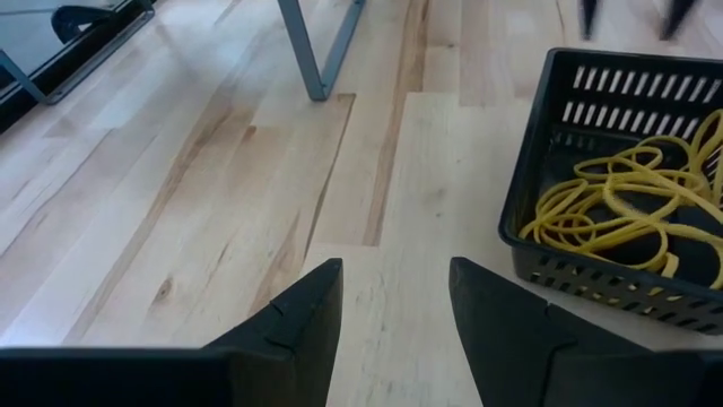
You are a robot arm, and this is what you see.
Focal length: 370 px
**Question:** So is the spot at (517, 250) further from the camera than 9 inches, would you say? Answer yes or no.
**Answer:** No

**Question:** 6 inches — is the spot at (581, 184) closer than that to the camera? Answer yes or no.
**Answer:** No

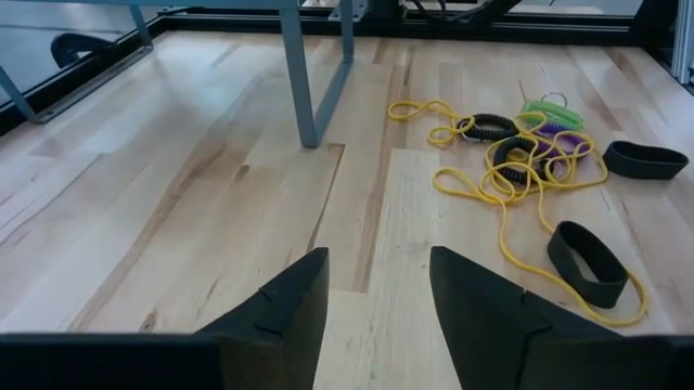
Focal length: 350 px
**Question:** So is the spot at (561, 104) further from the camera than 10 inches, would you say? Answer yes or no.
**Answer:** Yes

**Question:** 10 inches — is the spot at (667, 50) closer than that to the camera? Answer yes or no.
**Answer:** No

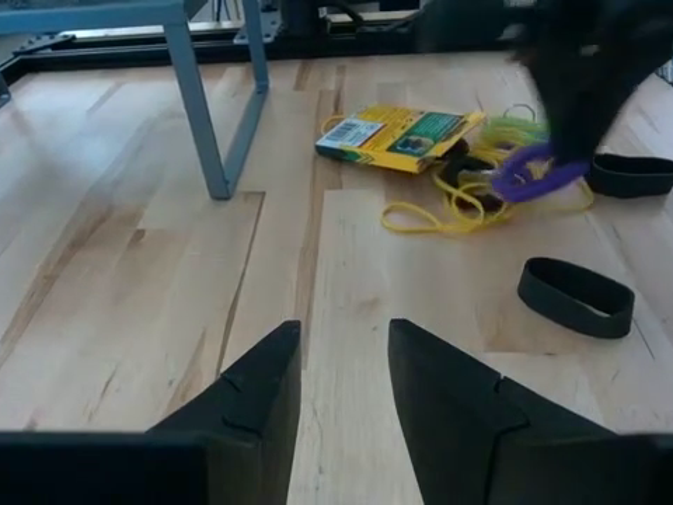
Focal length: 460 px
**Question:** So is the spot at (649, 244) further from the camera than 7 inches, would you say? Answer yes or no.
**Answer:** Yes

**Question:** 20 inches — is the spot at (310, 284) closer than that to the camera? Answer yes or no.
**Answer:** Yes

